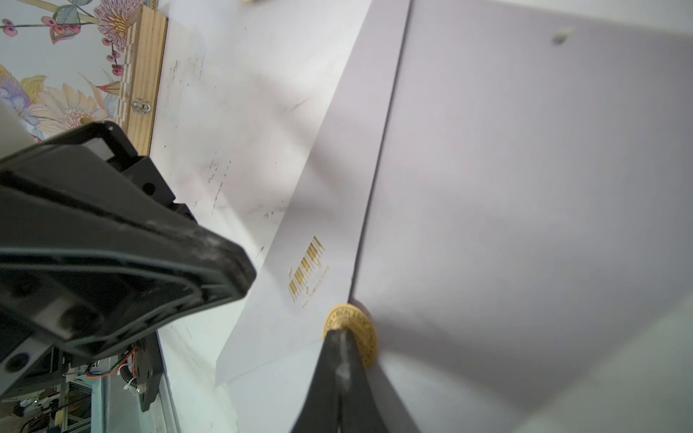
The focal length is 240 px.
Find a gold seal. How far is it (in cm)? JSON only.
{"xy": [362, 322], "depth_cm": 9.3}
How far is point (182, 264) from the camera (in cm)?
6.7
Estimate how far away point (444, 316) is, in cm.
7.6
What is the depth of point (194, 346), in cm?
20.9
